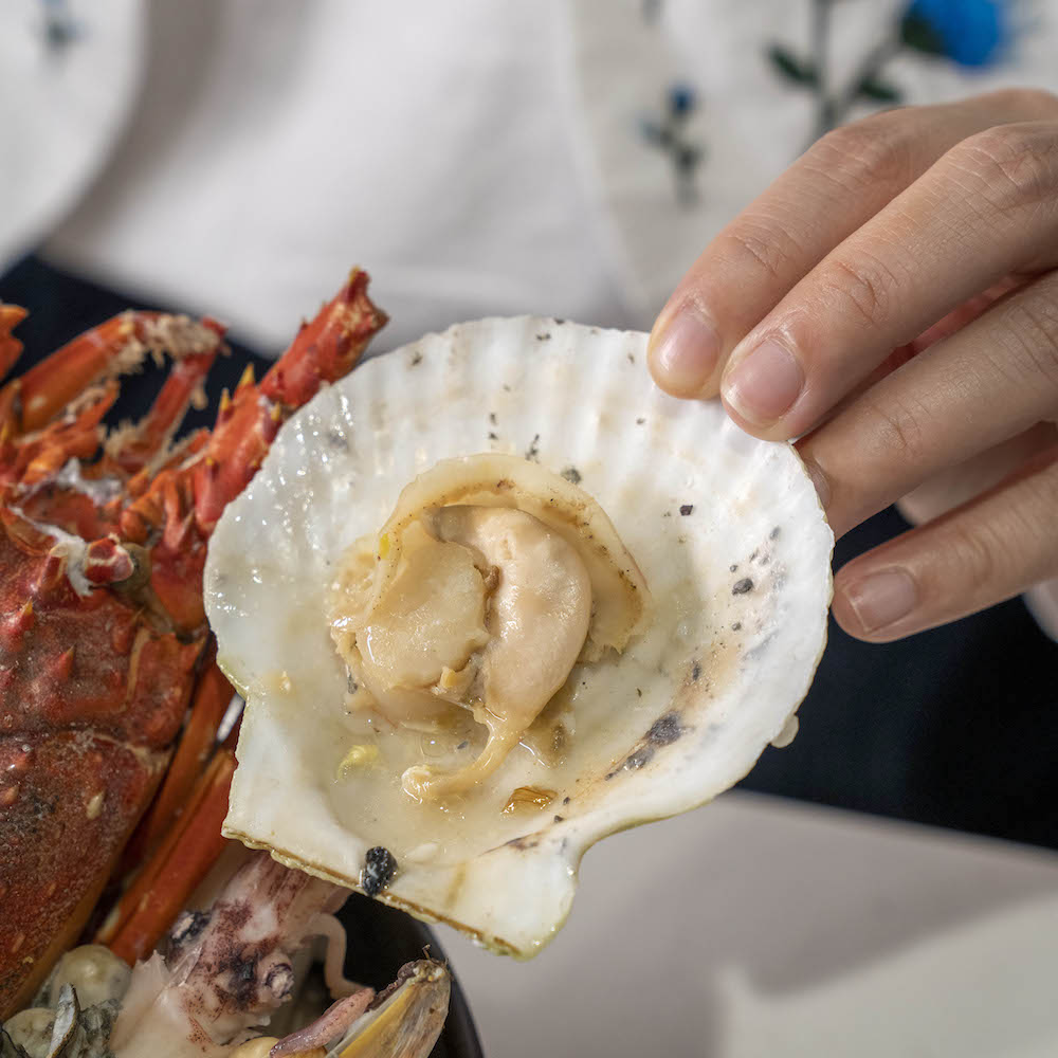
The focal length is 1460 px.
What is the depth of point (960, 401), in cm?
23.4
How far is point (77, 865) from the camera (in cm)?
22.3
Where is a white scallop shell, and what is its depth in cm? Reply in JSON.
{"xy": [624, 709], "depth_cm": 21.9}
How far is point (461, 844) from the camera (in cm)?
20.8
